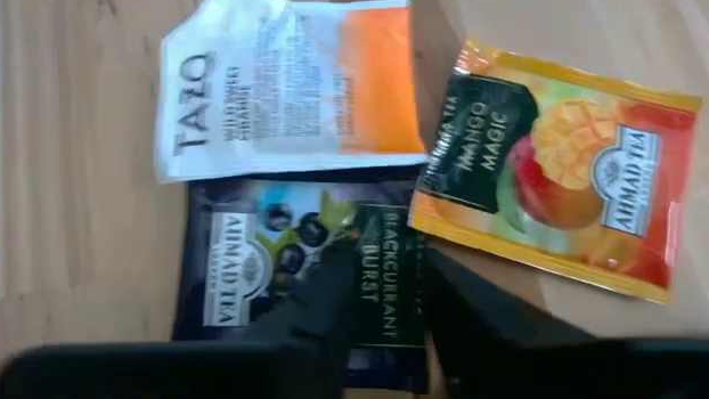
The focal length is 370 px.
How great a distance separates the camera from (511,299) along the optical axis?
0.239 ft

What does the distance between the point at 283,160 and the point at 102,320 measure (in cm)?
5.3

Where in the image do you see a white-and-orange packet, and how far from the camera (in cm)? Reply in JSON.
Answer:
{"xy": [288, 89], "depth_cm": 8.4}

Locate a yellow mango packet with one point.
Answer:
[551, 177]

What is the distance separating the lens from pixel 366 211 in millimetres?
83

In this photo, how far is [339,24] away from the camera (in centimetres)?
9.3

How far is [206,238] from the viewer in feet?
0.270

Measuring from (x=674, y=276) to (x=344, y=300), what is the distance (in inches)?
2.93

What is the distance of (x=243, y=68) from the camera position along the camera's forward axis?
0.277 ft

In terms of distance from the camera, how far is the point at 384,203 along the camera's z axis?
0.083 meters

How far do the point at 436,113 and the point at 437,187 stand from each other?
0.69 inches

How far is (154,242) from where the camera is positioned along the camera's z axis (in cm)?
8.4

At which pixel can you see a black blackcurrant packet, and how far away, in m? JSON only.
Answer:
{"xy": [271, 246], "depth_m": 0.083}

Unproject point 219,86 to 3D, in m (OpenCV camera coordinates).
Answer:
(-0.030, -0.026, 0.084)

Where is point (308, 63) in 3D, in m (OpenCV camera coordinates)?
(-0.011, -0.032, 0.086)

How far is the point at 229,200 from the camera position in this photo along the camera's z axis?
0.275ft
